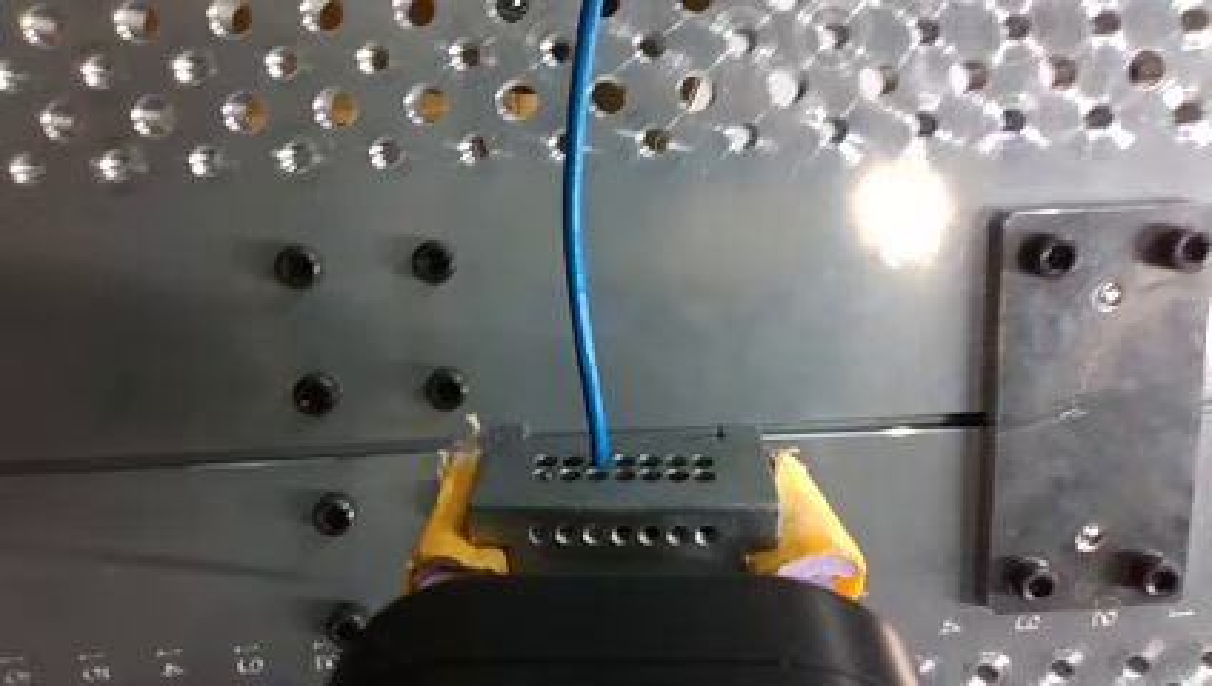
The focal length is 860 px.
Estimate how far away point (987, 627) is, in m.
0.223
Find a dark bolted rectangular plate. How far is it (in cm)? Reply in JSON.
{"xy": [1093, 398], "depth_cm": 20.5}
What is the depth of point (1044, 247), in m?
0.193
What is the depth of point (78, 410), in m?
0.205
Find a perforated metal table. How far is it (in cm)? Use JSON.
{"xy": [172, 324], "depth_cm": 20.1}
